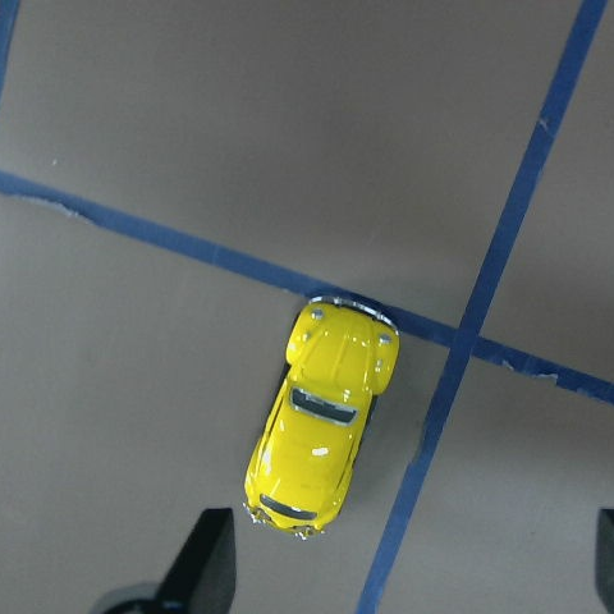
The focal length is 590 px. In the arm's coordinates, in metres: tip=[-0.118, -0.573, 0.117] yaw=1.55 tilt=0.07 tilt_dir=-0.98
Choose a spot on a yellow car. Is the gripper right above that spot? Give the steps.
Yellow car: pixel (343, 344)
Where the gripper would land: (408, 390)
Gap right in the picture ≈ -0.028 m
Gap up in the picture ≈ 0.028 m
Picture right, in the arm's axes = (cos(yaw), sin(yaw)) = (cos(1.55), sin(1.55)) = (0.021, 1.000)
Picture up, in the arm's axes = (-sin(yaw), cos(yaw)) = (-1.000, 0.021)
Move = gap right × picture right + gap up × picture up = -0.028 × (0.021, 1.000) + 0.028 × (-1.000, 0.021) = (-0.029, -0.027) m
Goal = tip + move = (-0.118, -0.573) + (-0.029, -0.027) = (-0.147, -0.600) m
Length of the move = √((-0.029)² + (-0.027)²) = 0.040 m
Lined up (within 0.02 m)? 0.040 ≥ 0.02, so no
